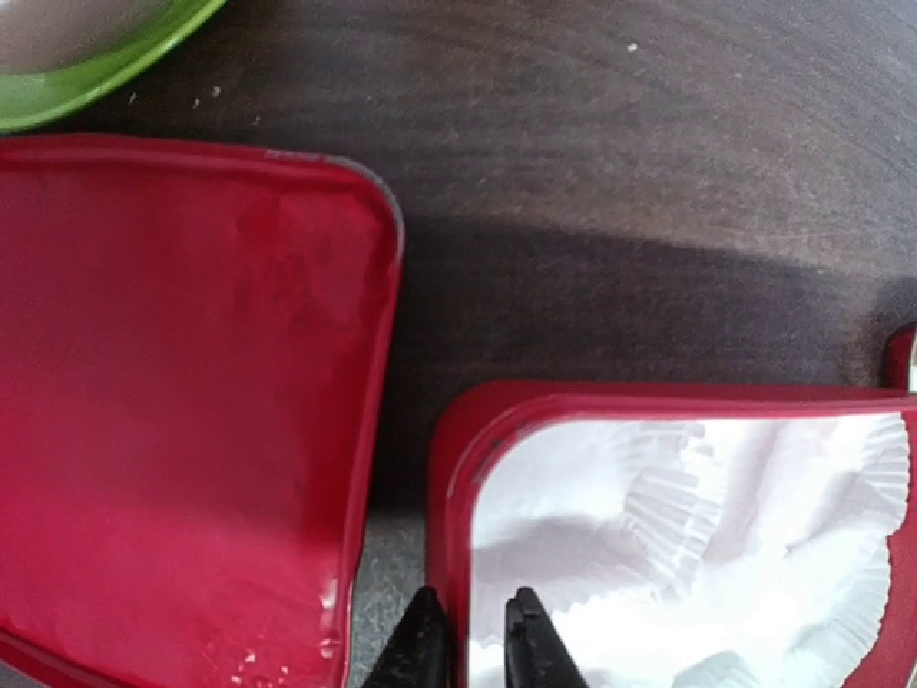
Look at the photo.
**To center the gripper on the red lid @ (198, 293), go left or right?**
left

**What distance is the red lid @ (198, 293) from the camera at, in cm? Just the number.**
12.2

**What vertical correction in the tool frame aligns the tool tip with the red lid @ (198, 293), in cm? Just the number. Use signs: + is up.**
5.3

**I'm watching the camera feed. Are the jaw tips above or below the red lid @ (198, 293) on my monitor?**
below

